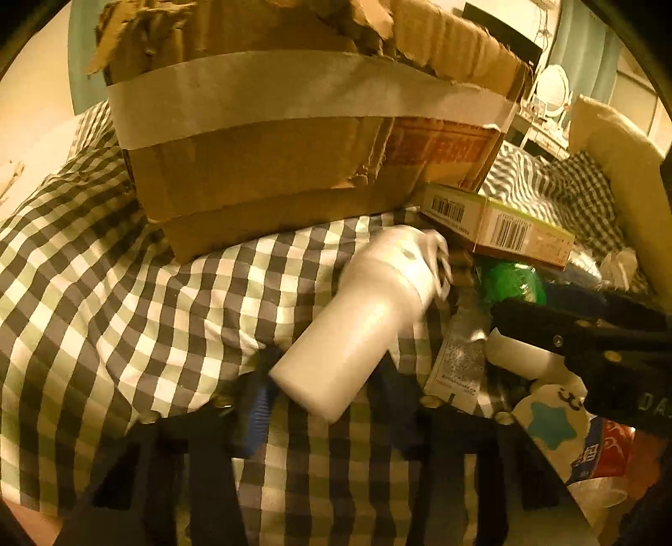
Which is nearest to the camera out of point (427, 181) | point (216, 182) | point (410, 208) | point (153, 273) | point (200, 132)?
point (200, 132)

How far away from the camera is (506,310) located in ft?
0.330

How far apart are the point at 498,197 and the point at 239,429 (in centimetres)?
29.6

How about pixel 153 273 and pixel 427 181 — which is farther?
pixel 427 181

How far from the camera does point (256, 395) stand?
8.4 cm

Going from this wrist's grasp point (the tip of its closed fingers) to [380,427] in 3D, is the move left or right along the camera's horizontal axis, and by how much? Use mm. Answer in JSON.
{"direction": "right", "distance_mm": 24}

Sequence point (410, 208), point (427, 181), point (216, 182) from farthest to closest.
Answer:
1. point (410, 208)
2. point (427, 181)
3. point (216, 182)

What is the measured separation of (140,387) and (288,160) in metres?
0.125

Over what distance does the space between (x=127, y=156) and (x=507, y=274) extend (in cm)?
18.8

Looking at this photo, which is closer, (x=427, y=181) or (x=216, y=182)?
(x=216, y=182)

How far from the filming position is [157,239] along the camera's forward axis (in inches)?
5.38

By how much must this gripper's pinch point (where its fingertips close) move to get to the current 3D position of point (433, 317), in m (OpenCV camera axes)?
(0.061, -0.017, 0.007)

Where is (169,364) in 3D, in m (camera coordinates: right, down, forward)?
(-0.074, 0.037, 0.101)

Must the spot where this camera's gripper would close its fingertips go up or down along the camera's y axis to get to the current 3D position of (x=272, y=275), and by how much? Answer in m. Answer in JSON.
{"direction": "up", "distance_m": 0.041}

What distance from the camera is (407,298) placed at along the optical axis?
0.327 ft

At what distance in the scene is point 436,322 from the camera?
0.445 feet

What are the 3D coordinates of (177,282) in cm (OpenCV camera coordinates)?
(-8.0, -0.2, 12.2)

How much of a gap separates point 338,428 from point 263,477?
3.9 cm

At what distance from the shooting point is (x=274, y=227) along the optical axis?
0.143 m

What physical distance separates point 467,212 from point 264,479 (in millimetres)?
157

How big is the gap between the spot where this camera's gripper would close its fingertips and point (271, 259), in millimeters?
59

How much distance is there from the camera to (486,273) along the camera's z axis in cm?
12.4

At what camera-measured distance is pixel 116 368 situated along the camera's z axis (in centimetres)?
8.6

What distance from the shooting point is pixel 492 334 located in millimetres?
112

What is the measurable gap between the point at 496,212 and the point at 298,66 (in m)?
0.109

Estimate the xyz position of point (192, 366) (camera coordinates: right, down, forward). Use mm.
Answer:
(-62, 36, 104)
